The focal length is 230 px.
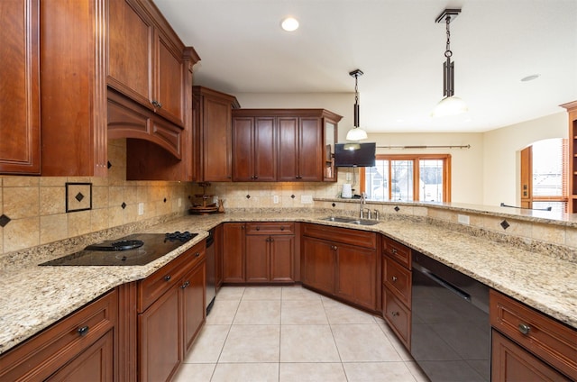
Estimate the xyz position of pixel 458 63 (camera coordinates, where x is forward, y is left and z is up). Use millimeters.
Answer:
(2660, -1964, 1475)

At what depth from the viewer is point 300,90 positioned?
3.43 m

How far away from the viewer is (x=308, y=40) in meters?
2.19

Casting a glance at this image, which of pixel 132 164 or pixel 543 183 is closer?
pixel 132 164

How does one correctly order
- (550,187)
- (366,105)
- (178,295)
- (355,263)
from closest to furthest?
(178,295) → (355,263) → (366,105) → (550,187)

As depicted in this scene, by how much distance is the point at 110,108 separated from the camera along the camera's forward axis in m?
1.23

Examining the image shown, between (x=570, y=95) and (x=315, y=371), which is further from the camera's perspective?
(x=570, y=95)

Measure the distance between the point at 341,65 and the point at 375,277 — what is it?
7.69 ft

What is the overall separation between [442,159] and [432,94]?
133 inches

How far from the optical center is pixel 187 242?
167cm

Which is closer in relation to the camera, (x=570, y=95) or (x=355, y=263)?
(x=355, y=263)

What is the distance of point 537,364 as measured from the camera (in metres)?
0.85

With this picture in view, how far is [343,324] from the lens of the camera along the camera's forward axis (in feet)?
7.07

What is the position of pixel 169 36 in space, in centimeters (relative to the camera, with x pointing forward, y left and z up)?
(183, 94, 123)

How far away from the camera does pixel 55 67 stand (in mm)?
1072

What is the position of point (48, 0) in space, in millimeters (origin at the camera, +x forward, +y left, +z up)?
(1087, 1135, 901)

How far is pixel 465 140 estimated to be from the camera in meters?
6.17

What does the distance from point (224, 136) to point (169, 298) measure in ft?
6.87

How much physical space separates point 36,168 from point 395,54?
118 inches

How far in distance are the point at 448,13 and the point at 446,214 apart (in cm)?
167

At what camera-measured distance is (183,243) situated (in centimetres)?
163

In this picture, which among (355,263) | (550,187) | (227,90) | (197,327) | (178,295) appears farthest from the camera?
(550,187)

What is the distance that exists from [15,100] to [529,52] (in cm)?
412
